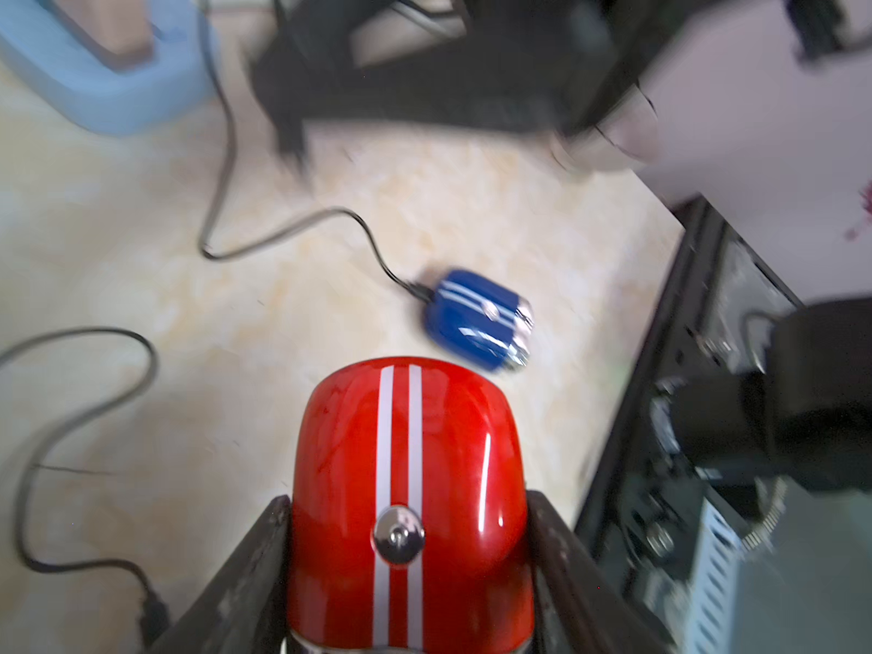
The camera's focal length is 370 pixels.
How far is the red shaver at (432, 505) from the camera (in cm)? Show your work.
Physical span ~ 5.2 cm
Edge pixels: (292, 505), (526, 505)
Span in pixels = 526 - 292 = 234 px
Distance from the camera = focal length * physical span / span in pixels = 370 * 5.2 / 234 = 8.2 cm
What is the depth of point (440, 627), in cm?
7.1
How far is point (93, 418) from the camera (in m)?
0.17
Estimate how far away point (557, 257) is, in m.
0.33
